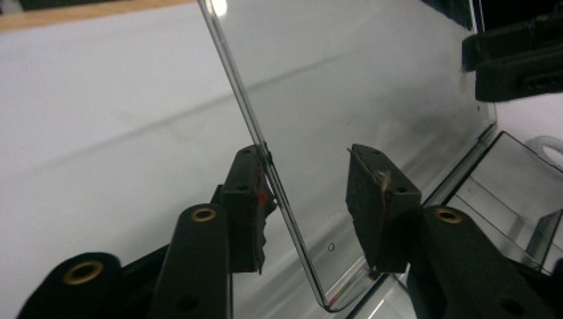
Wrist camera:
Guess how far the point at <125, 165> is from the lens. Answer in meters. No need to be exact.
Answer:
It's roughly 0.17 m from the lens.
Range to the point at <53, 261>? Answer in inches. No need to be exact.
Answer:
The camera is 5 in from the point at <53, 261>.
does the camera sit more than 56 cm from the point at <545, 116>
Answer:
No.
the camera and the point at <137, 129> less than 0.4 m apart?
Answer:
Yes.
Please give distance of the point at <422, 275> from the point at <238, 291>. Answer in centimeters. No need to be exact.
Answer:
Close to 10 cm.
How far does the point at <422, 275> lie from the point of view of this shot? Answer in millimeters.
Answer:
68 mm from the camera.
